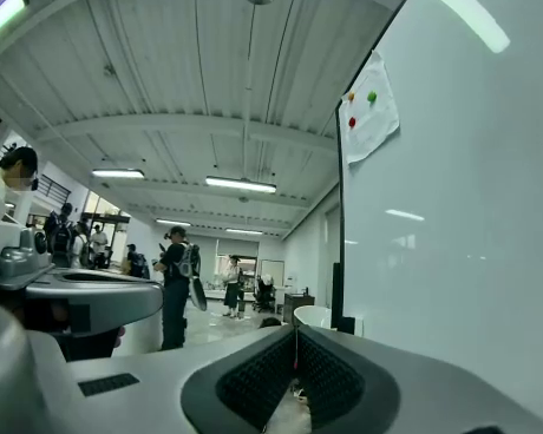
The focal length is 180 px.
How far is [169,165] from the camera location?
10.222 ft

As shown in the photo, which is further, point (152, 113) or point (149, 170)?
point (149, 170)

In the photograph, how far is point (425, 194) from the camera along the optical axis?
199mm

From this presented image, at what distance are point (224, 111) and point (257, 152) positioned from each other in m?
0.802

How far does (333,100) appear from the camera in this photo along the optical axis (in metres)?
1.694

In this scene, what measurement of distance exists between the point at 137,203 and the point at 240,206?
3.047 meters

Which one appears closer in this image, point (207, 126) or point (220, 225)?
point (207, 126)

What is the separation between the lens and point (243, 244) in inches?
190.43

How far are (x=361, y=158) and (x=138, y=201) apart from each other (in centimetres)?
556.4

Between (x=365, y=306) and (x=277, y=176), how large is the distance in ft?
10.157

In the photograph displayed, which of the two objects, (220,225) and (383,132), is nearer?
(383,132)

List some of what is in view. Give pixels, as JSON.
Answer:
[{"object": "board", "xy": [510, 225]}]

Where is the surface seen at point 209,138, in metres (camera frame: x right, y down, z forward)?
(-0.888, -1.114, 2.438)

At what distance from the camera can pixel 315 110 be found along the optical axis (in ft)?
6.108

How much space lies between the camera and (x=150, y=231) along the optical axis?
16.663 feet

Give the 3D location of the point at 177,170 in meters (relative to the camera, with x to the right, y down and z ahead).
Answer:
(-1.786, -0.900, 3.249)

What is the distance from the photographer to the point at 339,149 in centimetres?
53.8

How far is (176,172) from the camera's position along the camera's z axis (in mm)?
3335
